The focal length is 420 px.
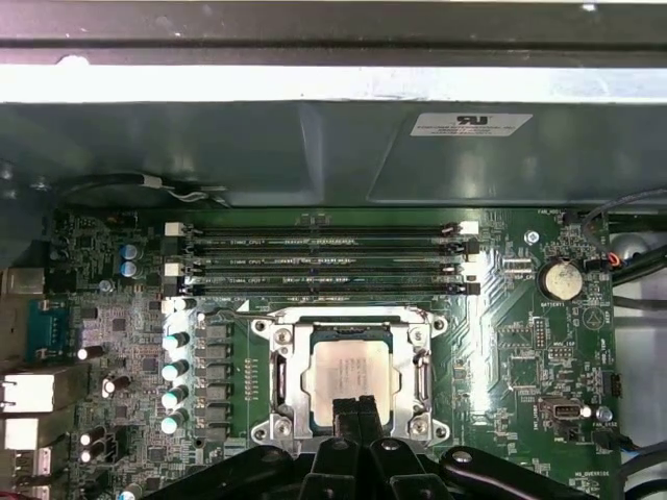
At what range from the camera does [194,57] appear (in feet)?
0.24

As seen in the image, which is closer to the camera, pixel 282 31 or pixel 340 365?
pixel 282 31

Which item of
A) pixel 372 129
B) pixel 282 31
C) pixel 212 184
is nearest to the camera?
pixel 282 31

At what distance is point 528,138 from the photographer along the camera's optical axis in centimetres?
12.5

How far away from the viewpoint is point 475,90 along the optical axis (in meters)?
0.07

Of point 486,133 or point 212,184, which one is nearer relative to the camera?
point 486,133

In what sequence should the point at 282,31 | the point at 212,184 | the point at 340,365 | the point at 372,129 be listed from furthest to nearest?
the point at 340,365
the point at 212,184
the point at 372,129
the point at 282,31

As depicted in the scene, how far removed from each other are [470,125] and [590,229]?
0.495 feet

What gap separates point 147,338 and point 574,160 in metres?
0.21

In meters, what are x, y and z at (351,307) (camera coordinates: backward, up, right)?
(-0.218, -0.028, 0.011)

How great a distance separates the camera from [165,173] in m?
0.17

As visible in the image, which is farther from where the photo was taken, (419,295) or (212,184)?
(419,295)

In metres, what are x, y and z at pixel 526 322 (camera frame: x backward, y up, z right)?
(-0.221, -0.037, 0.105)

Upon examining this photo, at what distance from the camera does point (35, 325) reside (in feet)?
0.68

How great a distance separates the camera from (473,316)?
220 millimetres

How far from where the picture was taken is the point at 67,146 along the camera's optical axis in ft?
0.43

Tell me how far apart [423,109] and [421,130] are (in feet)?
0.05

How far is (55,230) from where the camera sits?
0.22 meters

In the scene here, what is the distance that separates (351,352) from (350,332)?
10mm

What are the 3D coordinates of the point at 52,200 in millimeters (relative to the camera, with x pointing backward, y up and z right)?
(-179, 24, -122)

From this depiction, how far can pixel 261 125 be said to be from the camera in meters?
0.12

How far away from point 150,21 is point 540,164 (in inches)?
5.36

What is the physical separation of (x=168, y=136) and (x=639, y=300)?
0.26 metres
